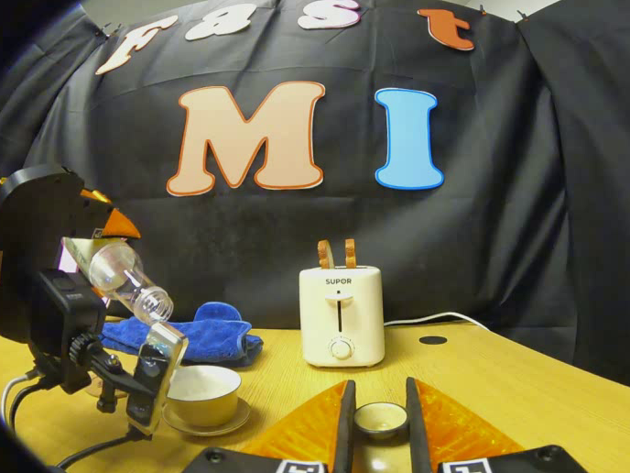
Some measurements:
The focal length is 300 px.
Along the camera's viewing axis, the spot at pixel [475, 205] is 25.3 in out.
In this image, the depth of the spot at pixel [393, 98] is roughly 28.1 in.
Seen from the camera, the spot at pixel [374, 411] lies at a depth of 4.6 in.
The camera's distance to the spot at pixel [420, 94] comes out to 28.0 in.
Looking through the camera, the spot at pixel [574, 179] is about 21.0 in away.
In this image, the depth of the spot at pixel [169, 146] is roughly 27.9 in.
The estimated distance from the spot at pixel [420, 94] to the spot at pixel [374, 411] is 33.5 in.
The distance from the spot at pixel [169, 146] to the spot at pixel [159, 161] is 2.1 in.
